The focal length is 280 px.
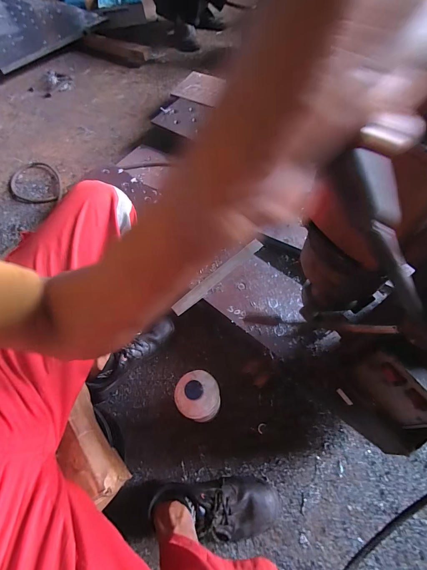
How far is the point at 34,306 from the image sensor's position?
24.4cm

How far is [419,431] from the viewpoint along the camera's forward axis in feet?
1.94

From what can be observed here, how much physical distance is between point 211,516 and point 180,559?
0.16 meters

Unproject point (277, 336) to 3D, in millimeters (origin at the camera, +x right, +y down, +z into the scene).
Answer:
(158, 125, 692)

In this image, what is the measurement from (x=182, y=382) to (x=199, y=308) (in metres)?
0.35

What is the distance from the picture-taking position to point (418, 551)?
23.51 inches

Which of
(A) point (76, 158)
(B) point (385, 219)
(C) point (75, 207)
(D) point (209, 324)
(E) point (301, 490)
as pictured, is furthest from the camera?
(A) point (76, 158)

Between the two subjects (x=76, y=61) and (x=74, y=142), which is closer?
(x=74, y=142)

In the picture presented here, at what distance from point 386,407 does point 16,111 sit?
76.67 inches

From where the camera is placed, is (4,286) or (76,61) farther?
(76,61)

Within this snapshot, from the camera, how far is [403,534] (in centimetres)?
61.0

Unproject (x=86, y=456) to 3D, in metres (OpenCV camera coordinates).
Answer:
(-0.219, 0.295, 0.485)

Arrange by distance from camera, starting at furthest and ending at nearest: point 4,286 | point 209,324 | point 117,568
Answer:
point 209,324 > point 117,568 > point 4,286

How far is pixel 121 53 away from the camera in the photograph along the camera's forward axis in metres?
1.51

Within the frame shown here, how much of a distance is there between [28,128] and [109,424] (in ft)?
4.54

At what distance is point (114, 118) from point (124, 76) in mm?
365

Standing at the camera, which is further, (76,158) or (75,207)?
(76,158)

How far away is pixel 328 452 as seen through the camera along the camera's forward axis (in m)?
0.69

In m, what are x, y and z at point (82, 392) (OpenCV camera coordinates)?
(-0.281, 0.231, 0.605)

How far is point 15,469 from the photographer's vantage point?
1.253 feet

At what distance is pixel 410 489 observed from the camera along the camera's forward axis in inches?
25.58

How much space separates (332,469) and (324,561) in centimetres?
17.1

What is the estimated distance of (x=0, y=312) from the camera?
0.729ft
